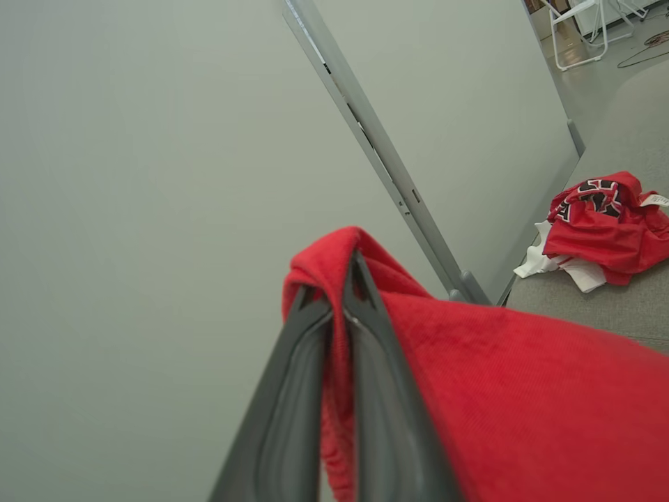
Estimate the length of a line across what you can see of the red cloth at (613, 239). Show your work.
Actual span ≈ 13.5 cm
Edges: (582, 182), (632, 274)
Span in the image = √((632 - 582)² + (274 - 182)²) = 105 px
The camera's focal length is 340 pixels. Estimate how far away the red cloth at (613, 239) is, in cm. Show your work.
Distance from the camera = focal length · actual span / span in the image = 340 · 13.5 / 105 = 43.7 cm
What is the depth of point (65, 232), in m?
0.41
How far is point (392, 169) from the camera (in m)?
0.78
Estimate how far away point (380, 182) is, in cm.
74.8
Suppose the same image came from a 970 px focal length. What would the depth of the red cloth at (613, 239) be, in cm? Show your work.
Distance from the camera = focal length · actual span / span in the image = 970 · 13.5 / 105 = 124.7 cm
